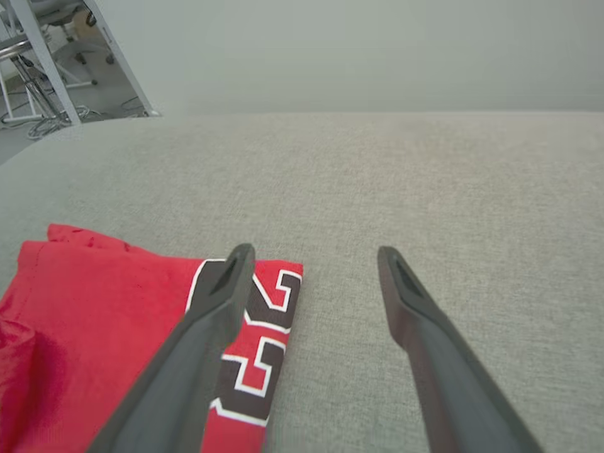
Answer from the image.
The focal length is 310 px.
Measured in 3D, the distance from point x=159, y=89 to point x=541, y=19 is 32 in.
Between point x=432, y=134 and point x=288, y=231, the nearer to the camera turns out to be point x=288, y=231.
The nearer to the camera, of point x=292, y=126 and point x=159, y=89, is point x=292, y=126.
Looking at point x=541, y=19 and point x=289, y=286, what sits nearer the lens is point x=289, y=286.
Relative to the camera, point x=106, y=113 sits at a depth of 65 in.
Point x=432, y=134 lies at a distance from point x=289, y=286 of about 10 in.
